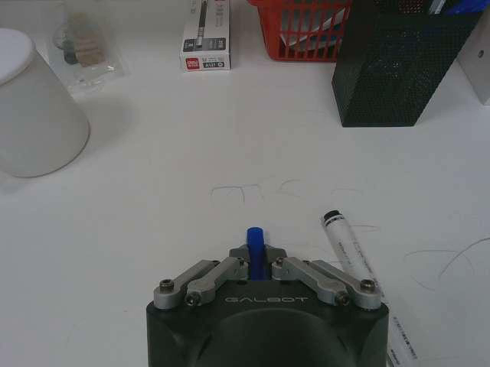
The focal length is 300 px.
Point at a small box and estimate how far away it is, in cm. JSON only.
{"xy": [204, 50], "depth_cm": 34.3}
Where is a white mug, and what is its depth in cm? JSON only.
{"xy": [44, 129], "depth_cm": 25.2}
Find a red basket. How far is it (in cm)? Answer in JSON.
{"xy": [302, 30], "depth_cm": 32.0}
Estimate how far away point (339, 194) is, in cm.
25.8
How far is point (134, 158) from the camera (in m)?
0.288
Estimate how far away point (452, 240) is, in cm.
23.1
